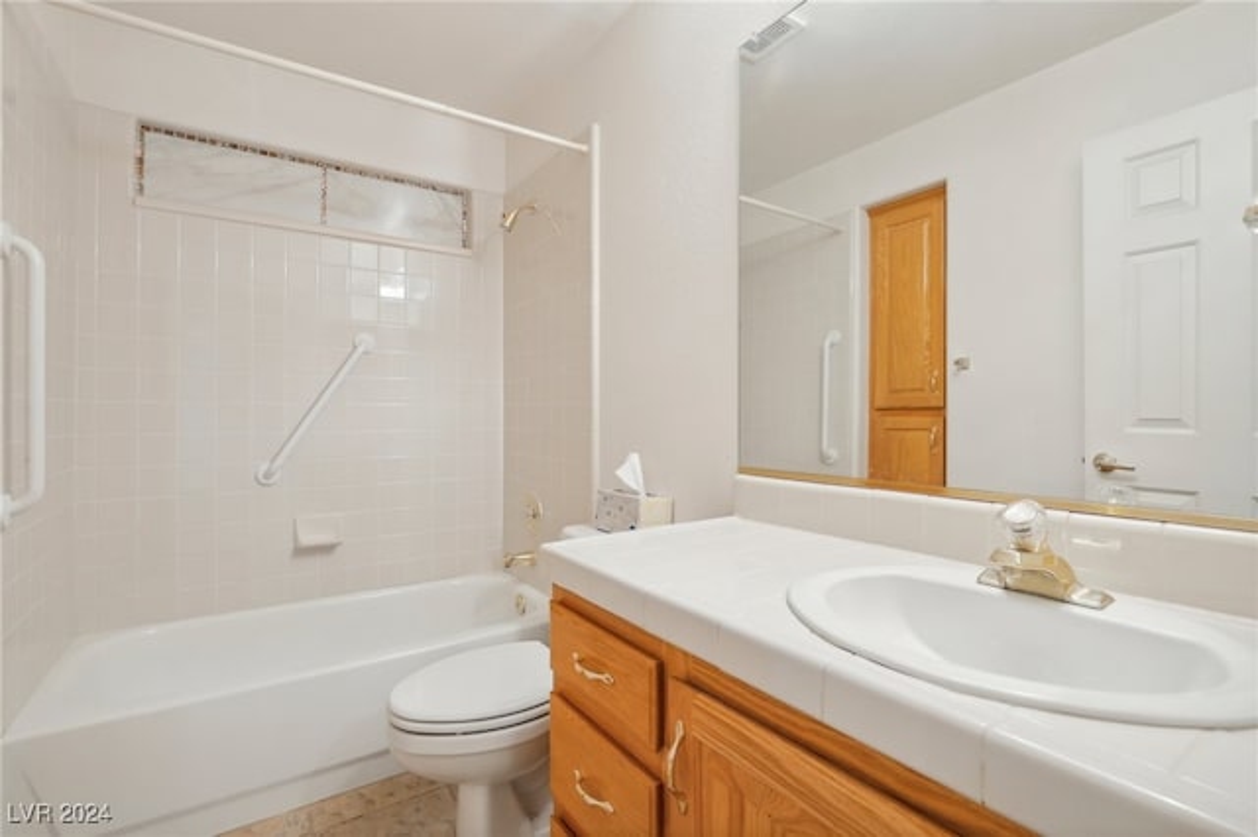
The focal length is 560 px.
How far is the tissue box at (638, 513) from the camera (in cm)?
156.0
